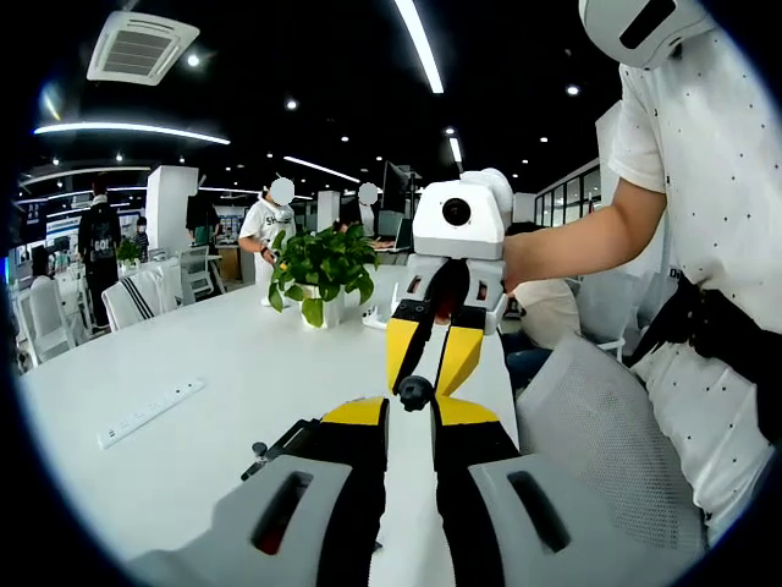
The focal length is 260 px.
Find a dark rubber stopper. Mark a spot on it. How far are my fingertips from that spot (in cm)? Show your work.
Where the fingertips would meet: pixel (410, 408), depth: about 11.6 cm
Dark rubber stopper: pixel (416, 391), depth: about 11.9 cm
Forward = object depth - fingertip depth = 11.9 - 11.6 = 0.3 cm
Right of the fingertips: about 0.3 cm
Down from the fingertips: about -0.7 cm
Total distance = sqrt(forward^2 + right^2 + down^2) = sqrt(0.3^2 + 0.3^2 + (-0.7)^2) = 0.8 cm
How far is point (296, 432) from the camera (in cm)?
32.1
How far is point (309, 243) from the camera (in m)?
0.679
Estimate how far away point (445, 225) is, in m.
0.206
